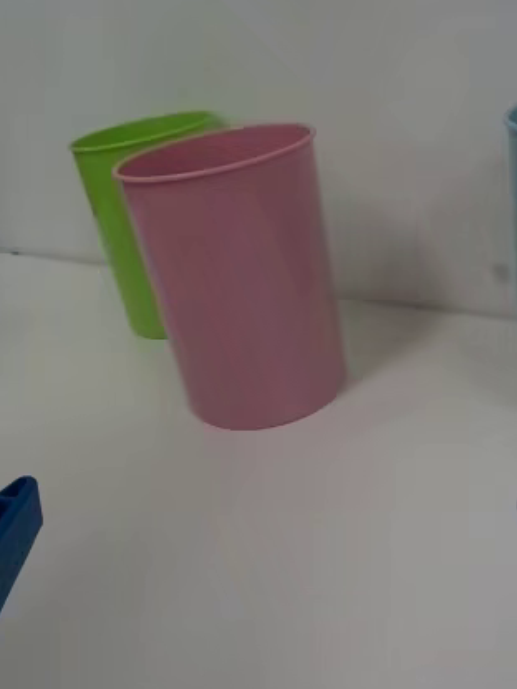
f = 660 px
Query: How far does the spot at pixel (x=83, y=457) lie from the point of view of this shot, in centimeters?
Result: 53cm
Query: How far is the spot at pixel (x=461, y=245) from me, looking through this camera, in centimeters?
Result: 58cm
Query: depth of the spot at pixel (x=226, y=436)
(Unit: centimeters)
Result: 52cm
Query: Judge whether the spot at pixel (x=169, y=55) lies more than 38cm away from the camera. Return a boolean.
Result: True
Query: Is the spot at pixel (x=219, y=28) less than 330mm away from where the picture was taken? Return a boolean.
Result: False
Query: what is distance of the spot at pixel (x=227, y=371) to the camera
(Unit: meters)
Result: 0.50m
